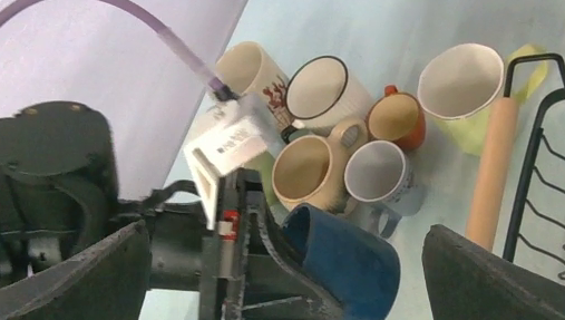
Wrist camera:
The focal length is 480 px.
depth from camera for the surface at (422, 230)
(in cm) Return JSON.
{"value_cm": 53.2}
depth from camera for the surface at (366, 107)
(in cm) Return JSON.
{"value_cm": 58.5}
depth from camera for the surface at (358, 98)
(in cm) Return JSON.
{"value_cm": 57.6}
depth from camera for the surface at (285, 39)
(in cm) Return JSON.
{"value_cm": 81.9}
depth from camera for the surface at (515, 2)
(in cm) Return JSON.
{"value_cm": 58.8}
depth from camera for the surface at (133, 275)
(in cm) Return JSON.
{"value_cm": 13.2}
